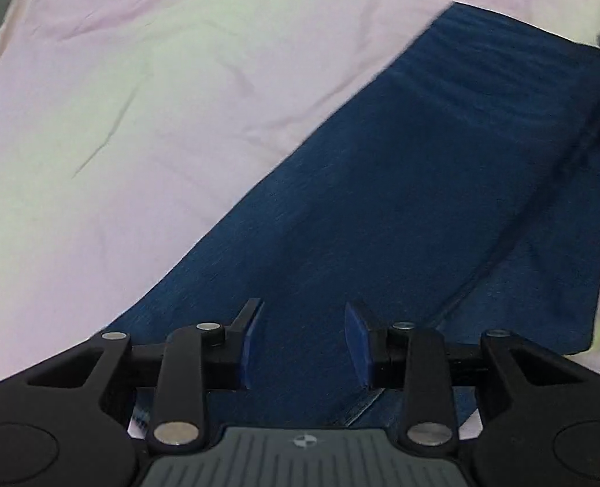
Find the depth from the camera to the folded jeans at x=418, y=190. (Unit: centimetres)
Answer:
33.8
